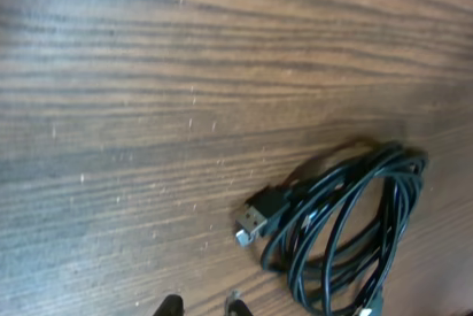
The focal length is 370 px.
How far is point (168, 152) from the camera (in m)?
0.172
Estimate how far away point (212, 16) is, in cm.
15.7
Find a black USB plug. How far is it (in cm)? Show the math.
Location: (268, 205)
Edge pixels: (243, 247), (276, 189)
Size in pixels = √((276 − 243)² + (247 − 189)²) = 67 px
Actual size ≈ 3.9 cm
Distance from the camera = focal length × actual size ÷ size in pixels = 370 × 3.9 ÷ 67 = 21.5 cm
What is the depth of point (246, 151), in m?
0.195
